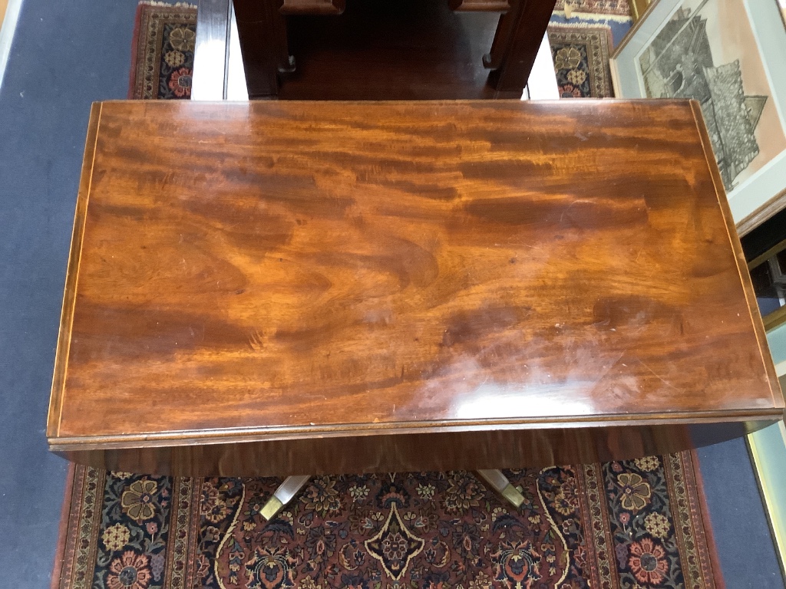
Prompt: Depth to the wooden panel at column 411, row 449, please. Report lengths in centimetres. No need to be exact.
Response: 97cm

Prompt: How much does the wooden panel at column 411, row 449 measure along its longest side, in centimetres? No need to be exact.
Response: 92cm

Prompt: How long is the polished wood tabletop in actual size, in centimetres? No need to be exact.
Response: 87cm

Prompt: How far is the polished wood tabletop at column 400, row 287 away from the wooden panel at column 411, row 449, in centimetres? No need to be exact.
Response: 21cm

